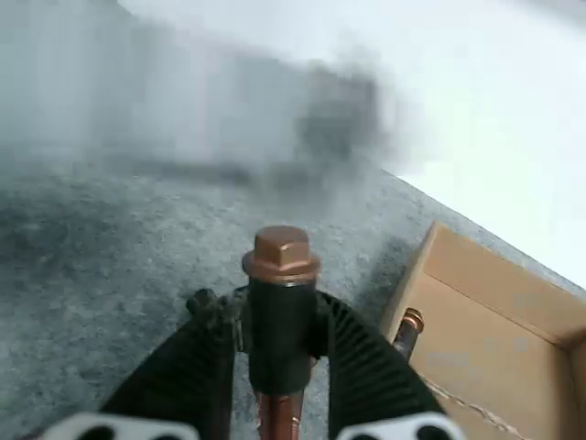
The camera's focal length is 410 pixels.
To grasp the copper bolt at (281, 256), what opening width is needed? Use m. 0.017 m
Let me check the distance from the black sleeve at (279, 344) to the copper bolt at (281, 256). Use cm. 2.5 cm
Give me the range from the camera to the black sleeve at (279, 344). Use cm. 10.5 cm
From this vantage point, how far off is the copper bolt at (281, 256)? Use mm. 97 mm
